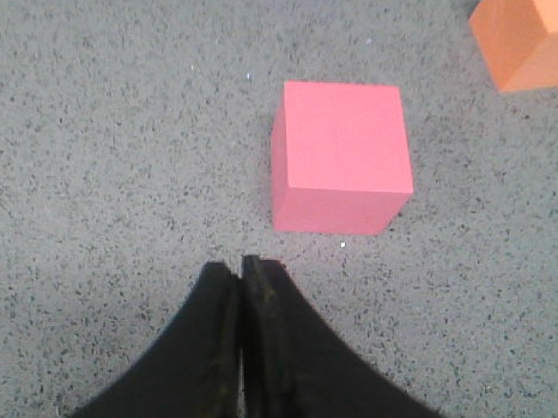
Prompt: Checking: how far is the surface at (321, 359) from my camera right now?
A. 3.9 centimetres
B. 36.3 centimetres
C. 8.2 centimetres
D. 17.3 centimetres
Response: C. 8.2 centimetres

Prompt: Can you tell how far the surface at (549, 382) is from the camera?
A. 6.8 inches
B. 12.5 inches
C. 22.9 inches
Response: B. 12.5 inches

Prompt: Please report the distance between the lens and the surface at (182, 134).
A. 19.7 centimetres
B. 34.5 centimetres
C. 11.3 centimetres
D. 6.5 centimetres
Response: B. 34.5 centimetres

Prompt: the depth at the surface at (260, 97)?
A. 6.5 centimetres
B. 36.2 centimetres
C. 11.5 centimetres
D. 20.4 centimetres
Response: B. 36.2 centimetres

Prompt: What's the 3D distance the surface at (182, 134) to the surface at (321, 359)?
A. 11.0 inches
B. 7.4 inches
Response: A. 11.0 inches

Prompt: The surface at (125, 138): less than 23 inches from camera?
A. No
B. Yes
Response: B. Yes

